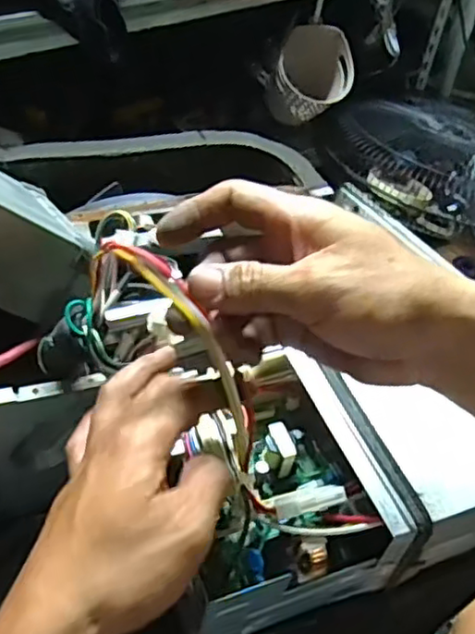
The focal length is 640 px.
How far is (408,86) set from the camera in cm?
146.7

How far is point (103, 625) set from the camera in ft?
0.864

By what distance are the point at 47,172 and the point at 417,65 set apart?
41.43 inches

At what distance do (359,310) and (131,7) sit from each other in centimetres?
76.5

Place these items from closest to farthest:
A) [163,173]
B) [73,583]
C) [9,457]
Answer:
1. [73,583]
2. [9,457]
3. [163,173]

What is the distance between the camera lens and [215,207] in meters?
0.323

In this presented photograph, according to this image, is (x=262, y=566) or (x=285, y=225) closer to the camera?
(x=285, y=225)

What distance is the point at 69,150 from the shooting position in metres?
0.660

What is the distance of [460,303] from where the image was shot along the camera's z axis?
0.914 feet

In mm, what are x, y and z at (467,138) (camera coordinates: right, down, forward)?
(424, -331, 1169)

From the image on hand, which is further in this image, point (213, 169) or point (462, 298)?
point (213, 169)

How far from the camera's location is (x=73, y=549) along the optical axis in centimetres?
26.9

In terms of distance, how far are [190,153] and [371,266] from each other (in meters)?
0.468

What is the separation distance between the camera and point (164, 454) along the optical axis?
0.303m

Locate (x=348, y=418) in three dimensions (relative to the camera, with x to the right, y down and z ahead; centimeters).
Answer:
(6.6, 6.0, 38.4)

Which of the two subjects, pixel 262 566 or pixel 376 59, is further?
pixel 376 59

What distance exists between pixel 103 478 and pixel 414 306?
15.7 centimetres

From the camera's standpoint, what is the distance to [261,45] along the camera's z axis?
127.3 centimetres

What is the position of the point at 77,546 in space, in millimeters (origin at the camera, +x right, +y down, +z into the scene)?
(-67, 95, 269)

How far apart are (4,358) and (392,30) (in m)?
1.024

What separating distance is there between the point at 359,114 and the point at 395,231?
0.264m

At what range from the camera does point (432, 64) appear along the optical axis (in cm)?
142.1

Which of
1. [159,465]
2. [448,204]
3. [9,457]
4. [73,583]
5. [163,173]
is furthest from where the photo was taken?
[448,204]
